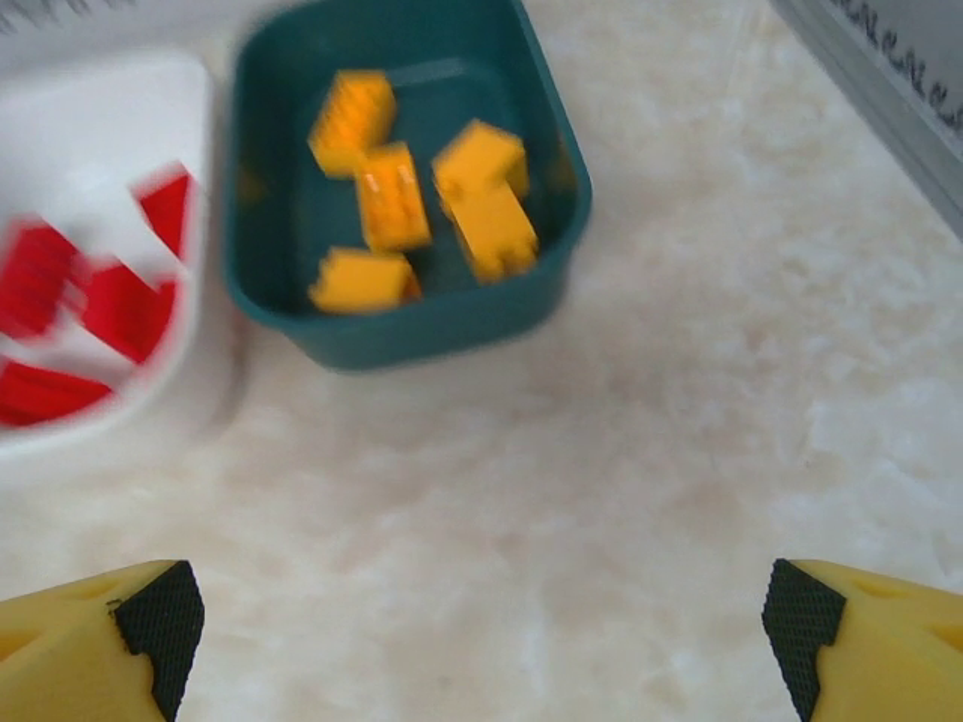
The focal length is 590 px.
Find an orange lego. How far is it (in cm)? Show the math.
Location: (388, 194)
Endpoints: (359, 206), (419, 192)
Size in pixels = √((419 - 359)² + (206 - 192)²) = 62 px
Physical size ≈ 3.3 cm
Depth = focal length · physical size / size in pixels = 590 · 3.3 / 62 = 31.4 cm
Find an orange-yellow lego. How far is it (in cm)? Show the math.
Location: (358, 282)
Endpoints: (318, 281), (416, 281)
Size in pixels = 416 - 318 = 98 px
Physical size ≈ 4.7 cm
Depth = focal length · physical size / size in pixels = 590 · 4.7 / 98 = 28.3 cm
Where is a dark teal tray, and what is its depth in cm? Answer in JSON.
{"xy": [462, 60], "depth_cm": 38.7}
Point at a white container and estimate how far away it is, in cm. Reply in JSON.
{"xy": [88, 131], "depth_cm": 36.8}
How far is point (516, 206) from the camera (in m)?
0.292
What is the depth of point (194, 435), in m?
0.290
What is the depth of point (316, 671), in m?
0.235
